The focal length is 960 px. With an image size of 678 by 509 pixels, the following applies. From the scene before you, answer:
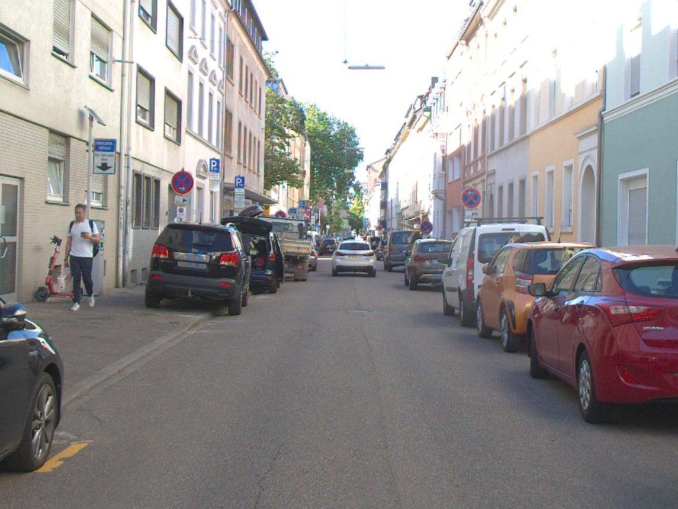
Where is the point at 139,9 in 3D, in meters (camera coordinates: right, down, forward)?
(-5.37, -6.29, 25.79)

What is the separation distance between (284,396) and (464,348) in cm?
493

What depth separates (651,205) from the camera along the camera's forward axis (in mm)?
19232

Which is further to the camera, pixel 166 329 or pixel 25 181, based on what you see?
pixel 25 181

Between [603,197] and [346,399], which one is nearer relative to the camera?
[346,399]

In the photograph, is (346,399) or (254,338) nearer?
(346,399)

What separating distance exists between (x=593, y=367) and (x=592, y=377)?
9 centimetres

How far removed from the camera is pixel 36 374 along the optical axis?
19.9ft

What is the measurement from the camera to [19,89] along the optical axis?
55.6ft

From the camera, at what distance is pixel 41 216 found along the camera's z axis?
60.7 feet

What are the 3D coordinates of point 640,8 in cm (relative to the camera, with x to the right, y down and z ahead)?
(648, -504, 2022)

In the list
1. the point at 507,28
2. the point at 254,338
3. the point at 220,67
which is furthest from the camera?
the point at 220,67

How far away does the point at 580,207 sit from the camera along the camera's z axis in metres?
24.9

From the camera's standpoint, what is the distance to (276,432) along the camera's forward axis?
7606 millimetres

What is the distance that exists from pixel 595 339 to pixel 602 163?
15676 mm

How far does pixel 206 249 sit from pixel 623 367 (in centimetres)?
1163

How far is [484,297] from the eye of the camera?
15067 mm

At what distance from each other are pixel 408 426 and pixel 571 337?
84.0 inches

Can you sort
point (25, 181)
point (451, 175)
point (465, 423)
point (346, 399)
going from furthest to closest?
point (451, 175), point (25, 181), point (346, 399), point (465, 423)

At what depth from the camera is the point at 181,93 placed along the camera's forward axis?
3313cm

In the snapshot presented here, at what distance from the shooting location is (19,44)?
17.6m

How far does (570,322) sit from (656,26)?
12.0 meters

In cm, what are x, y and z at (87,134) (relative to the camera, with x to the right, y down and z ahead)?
(-558, -254, 2137)
